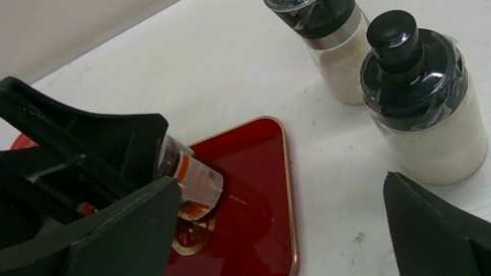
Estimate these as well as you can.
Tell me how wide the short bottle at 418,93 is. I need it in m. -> The short bottle at 418,93: about 0.056 m.
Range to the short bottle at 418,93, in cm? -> I'd say 20.8 cm.
